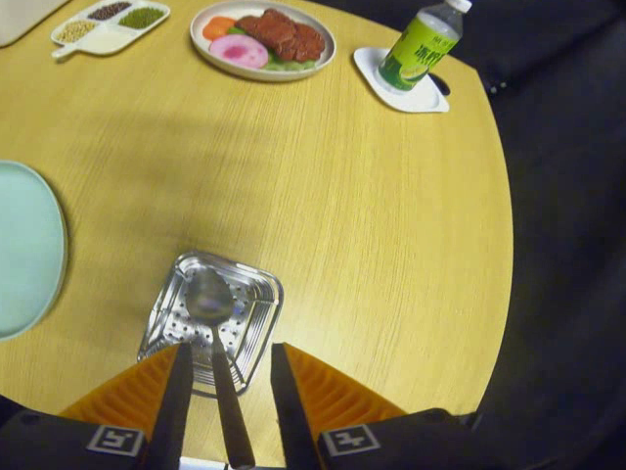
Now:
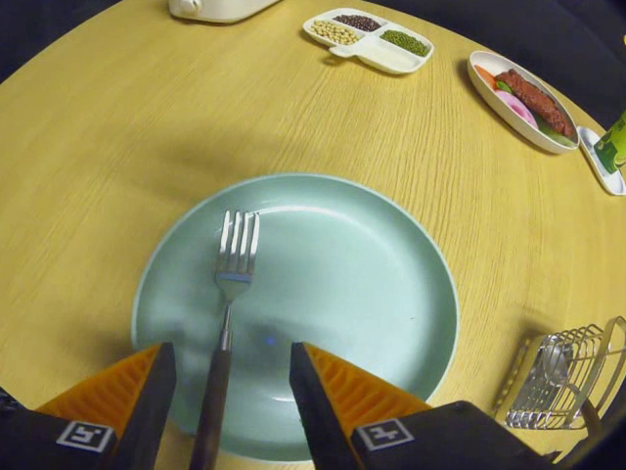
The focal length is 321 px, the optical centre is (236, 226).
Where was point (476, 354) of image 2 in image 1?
[120, 276]
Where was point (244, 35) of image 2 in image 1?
[15, 52]
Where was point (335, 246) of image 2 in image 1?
[13, 205]
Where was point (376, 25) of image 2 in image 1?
[122, 9]
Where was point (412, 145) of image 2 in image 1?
[90, 117]
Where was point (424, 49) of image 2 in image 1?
[156, 19]
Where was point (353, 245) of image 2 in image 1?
[23, 203]
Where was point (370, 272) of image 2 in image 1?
[31, 219]
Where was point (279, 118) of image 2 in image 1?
[7, 122]
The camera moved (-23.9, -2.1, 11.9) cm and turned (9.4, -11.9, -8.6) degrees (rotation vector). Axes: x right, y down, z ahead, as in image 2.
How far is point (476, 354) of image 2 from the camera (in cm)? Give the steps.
In image 1: (120, 276)
Lens distortion: too large to triangulate
Depth ~ 16.9 cm
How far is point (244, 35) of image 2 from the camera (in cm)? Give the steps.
In image 1: (15, 52)
Lens distortion: too large to triangulate
Depth ~ 35.1 cm
